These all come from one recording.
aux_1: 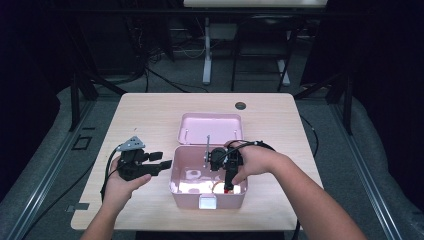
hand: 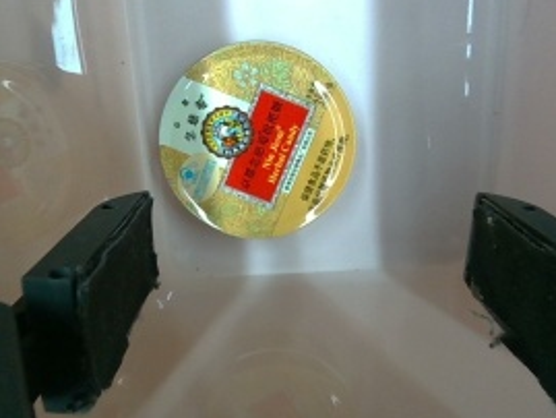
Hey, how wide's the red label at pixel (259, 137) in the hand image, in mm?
about 14 mm
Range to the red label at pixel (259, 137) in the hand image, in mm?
about 154 mm
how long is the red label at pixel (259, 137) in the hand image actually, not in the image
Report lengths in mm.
about 35 mm
